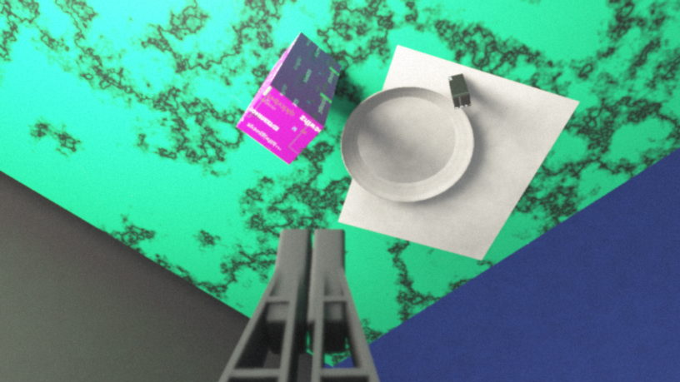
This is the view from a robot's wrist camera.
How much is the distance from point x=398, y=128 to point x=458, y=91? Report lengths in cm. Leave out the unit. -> 9.8
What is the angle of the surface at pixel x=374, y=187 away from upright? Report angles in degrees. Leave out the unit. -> 49
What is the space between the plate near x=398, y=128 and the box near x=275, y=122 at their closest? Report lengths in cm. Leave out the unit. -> 4.0
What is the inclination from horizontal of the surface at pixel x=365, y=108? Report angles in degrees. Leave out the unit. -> 38
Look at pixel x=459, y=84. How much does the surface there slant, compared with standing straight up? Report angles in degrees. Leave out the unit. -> 0
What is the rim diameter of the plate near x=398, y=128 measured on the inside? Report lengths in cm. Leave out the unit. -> 15.6
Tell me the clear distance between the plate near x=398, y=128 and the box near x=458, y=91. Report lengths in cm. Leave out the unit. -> 0.4
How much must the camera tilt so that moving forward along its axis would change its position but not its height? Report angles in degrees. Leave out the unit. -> 55
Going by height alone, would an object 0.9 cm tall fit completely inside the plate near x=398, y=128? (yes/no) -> Yes
